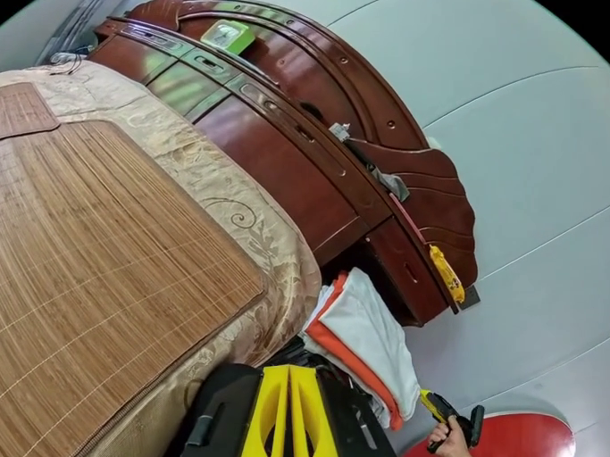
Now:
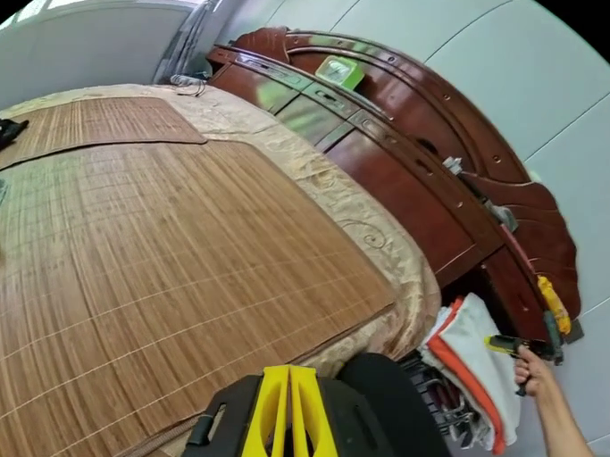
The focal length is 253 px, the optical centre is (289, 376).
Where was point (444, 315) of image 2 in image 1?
[326, 295]
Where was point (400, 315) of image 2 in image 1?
[273, 304]
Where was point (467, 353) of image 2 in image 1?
[352, 335]
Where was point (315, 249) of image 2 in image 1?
[165, 241]
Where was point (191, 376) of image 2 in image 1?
[19, 451]
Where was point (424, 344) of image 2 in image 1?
[304, 331]
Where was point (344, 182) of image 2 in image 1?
[211, 155]
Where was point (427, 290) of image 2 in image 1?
[305, 270]
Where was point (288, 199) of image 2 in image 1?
[141, 182]
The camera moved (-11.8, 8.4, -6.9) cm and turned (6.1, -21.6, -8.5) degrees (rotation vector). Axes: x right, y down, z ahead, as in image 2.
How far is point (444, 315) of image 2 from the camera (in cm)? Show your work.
In image 1: (326, 295)
Lens distortion: too large to triangulate
Depth by eye ≈ 91.2 cm
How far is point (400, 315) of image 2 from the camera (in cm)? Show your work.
In image 1: (273, 304)
Lens distortion: too large to triangulate
Depth by eye ≈ 79.7 cm
